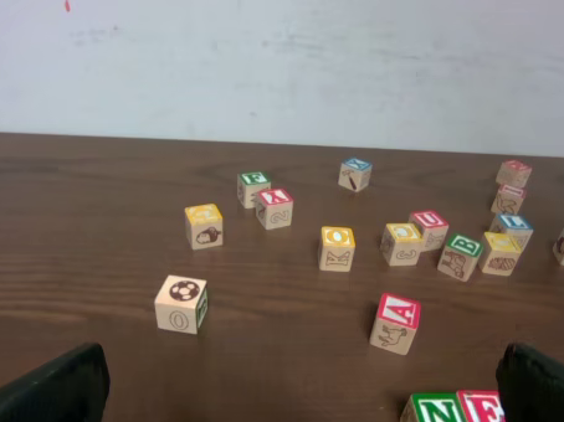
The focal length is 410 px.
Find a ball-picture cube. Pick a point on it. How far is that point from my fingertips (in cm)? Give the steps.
Where the fingertips would meet: pixel (295, 366), depth ≈ 9.5 cm
Ball-picture cube: pixel (355, 168), depth ≈ 49.8 cm
Forward = object depth − fingertip depth = 49.8 − 9.5 = 40.3 cm
Right of the fingertips ≈ 7.0 cm
Down from the fingertips ≈ -10.3 cm
Straight-line distance = √(forward² + right² + down²) = √(40.3² + 7.0² + (-10.3)²) = 42.2 cm
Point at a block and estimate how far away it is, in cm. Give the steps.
Location: (181, 298)
Edge pixels: (177, 330), (185, 277)
Apparent span = √((185 − 177)² + (330 − 277)²) = 54 px
Actual span ≈ 3.9 cm
Distance = focal length × actual span ÷ apparent span = 410 × 3.9 ÷ 54 = 29.6 cm
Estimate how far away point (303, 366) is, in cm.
28.7
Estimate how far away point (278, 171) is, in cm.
53.7
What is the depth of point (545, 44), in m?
0.578
